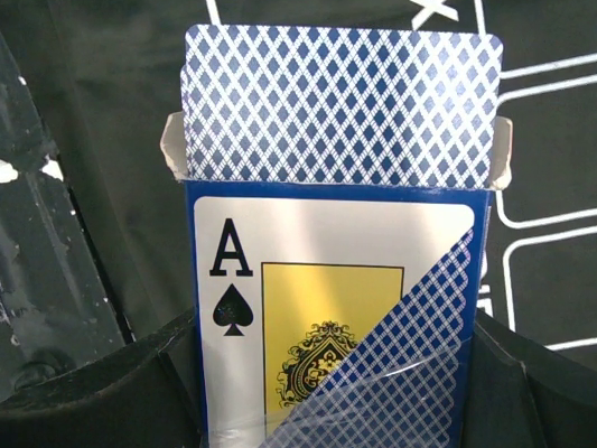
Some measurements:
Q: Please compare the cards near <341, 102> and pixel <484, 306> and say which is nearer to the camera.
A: The cards near <341, 102>
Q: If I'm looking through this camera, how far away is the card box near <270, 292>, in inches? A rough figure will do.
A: About 4 in
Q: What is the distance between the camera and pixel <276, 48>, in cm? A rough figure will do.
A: About 10 cm
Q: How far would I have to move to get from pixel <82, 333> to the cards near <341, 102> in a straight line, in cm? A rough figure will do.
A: About 26 cm
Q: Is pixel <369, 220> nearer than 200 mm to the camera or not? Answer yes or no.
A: Yes
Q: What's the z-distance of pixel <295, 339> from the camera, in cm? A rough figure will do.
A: About 11 cm
